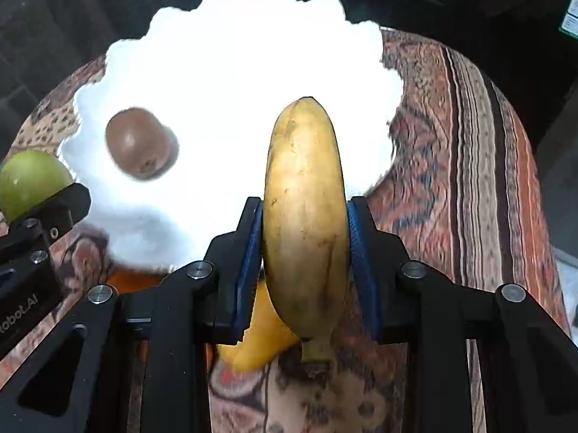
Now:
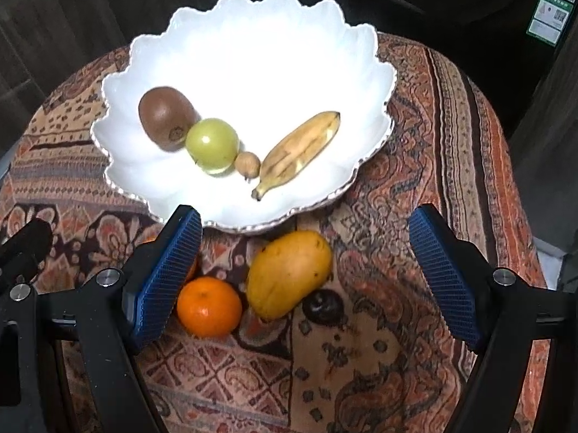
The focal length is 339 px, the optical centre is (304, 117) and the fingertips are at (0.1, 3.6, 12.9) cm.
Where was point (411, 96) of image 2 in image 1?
[425, 106]
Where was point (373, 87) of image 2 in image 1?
[376, 99]
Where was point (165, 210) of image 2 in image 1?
[131, 250]
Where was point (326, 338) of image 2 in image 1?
[305, 395]
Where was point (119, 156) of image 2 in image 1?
[88, 181]
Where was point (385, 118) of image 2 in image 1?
[387, 141]
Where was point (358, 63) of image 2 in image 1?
[361, 65]
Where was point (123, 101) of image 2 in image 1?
[95, 120]
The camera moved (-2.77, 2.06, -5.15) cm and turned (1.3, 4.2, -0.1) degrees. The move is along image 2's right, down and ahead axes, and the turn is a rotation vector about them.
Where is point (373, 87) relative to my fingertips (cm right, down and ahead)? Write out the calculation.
Match in image 1: (376, 99)
Lens distortion: small
With the camera's turn undone = (376, 99) rotated by (-1.3, -4.2, 0.1) degrees = (350, 107)
Parallax in x = 350 - 373 = -23 px
Pixels from centre = 350 - 304 = 46 px
Depth = (focal length * move right - pixels from centre * move ahead) / parallax = (339 * (-2.77) - 46 * (-5.15)) / (-23) = (-939.03 - (-236.9)) / (-23) = -702.13 / (-23) = 30.5 cm
Right of the camera = (x - centre x) * depth / focal length = (373 - 304) * 30.5 / 339 = 6.2 cm
Down from the camera = (y - centre y) * depth / focal length = (87 - 117) * 30.5 / 339 = -2.7 cm
Offset = (right, down, depth) - fingertips = (6.2, -2.7, 30.5) - (0.1, 3.6, 12.9) = (6.1, -6.3, 17.6) cm
Between the fingers? no
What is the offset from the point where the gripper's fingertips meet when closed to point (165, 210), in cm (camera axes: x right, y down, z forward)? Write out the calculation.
Match in image 1: (131, 250)
Lens distortion: too large to triangulate
Estimated depth ~ 23.1 cm
Right of the camera ~ -10.3 cm
Down from the camera ~ 6.9 cm
Offset = (right, down, depth) - fingertips = (-10.3, 6.9, 23.1) - (0.1, 3.6, 12.9) = (-10.4, 3.3, 10.2) cm
Between the fingers? no
